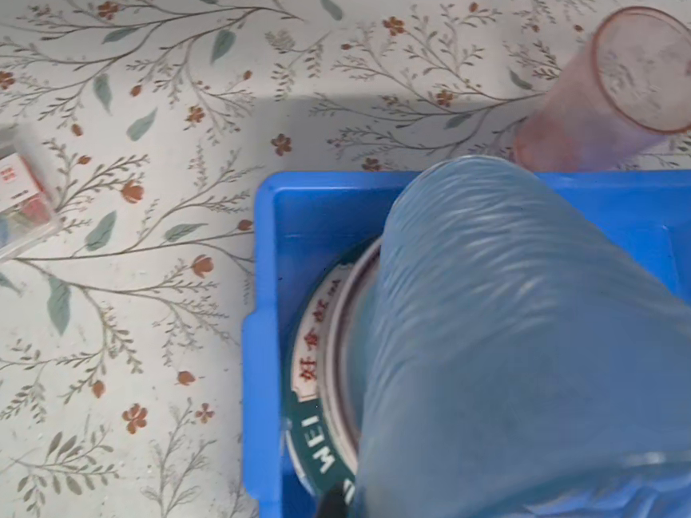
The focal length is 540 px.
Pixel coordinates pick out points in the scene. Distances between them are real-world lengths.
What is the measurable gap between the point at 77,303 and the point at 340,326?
0.218 m

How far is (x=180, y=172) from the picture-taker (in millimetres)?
410

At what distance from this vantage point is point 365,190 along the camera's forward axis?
327 millimetres

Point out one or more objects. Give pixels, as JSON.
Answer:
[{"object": "blue tumbler", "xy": [543, 397]}]

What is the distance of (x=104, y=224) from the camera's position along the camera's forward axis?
395 millimetres

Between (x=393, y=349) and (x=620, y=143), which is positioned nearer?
(x=393, y=349)

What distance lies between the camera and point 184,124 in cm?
41.7

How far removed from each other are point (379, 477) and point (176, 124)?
1.260ft

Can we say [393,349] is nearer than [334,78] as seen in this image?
Yes

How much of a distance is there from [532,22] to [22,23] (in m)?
0.433

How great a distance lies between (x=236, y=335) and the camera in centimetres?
39.6

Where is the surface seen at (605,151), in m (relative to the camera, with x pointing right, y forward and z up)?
(0.175, 0.355, 0.069)

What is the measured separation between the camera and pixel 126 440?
373mm

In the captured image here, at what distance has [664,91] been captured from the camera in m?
0.340

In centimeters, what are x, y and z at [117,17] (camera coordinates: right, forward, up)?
(-18.4, 42.5, 18.4)

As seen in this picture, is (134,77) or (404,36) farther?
(404,36)

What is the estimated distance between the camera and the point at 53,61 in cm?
41.1

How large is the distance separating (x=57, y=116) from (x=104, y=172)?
55mm
